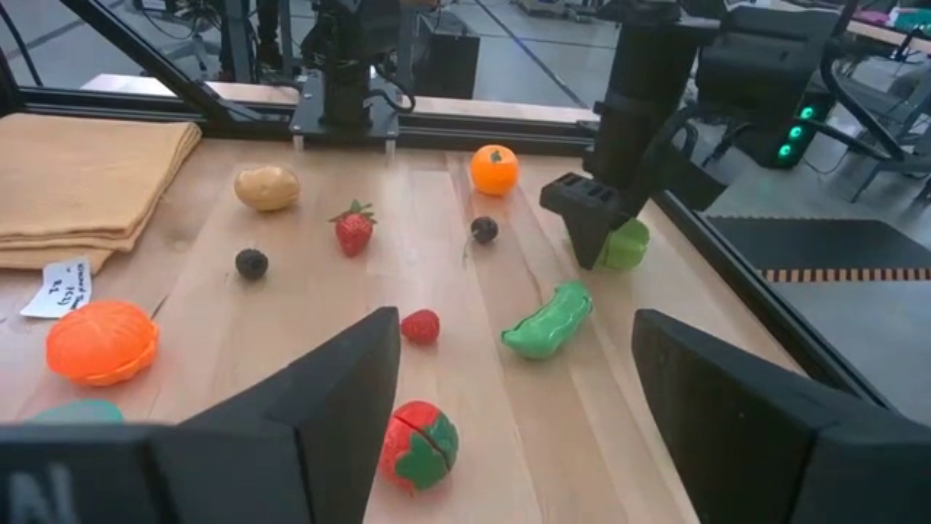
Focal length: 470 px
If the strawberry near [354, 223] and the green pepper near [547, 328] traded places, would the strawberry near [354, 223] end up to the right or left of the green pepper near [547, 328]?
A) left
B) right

B)

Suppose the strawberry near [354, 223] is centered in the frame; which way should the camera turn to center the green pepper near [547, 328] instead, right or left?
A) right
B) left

A)

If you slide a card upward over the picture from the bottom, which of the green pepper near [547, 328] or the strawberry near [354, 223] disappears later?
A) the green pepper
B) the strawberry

B)

